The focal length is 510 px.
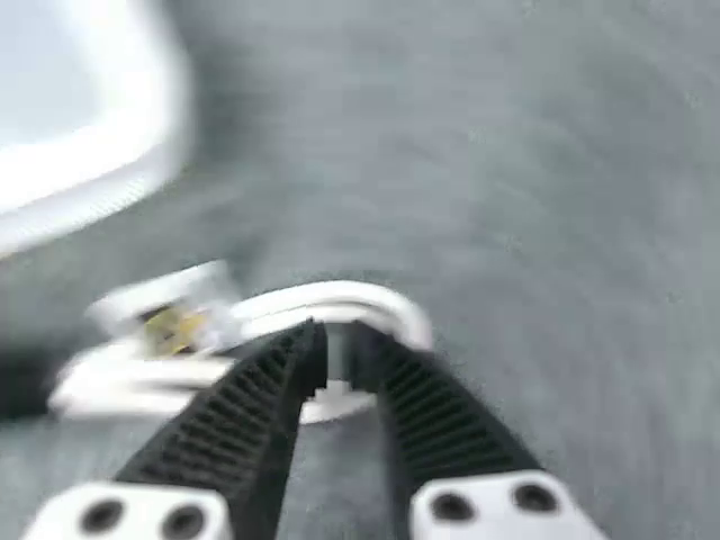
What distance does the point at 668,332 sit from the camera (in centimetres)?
16.0

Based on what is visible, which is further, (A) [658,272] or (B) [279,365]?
(A) [658,272]

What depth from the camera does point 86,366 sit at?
0.435ft

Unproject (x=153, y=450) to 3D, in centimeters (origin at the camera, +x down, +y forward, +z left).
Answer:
(3.2, 8.8, 3.4)

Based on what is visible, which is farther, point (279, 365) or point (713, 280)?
point (713, 280)

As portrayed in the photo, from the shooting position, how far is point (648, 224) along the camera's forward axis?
0.530 ft

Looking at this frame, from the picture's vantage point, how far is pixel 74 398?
0.132 meters

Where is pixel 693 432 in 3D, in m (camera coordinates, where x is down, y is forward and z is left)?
(0.053, 0.159, -0.106)

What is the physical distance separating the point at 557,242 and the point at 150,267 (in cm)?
11.8

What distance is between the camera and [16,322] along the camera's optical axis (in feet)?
0.427

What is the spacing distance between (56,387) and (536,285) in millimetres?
136

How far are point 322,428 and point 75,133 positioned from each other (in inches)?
4.02

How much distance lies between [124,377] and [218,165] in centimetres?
6.1

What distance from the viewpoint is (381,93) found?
0.150 meters

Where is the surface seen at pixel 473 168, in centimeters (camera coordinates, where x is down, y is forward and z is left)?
(-2.9, 15.4, -3.6)

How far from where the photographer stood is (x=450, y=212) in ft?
0.497

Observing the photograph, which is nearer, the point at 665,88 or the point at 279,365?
the point at 279,365

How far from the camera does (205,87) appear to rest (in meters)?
0.140

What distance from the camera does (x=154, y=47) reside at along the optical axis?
0.138 meters

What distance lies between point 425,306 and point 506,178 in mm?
47
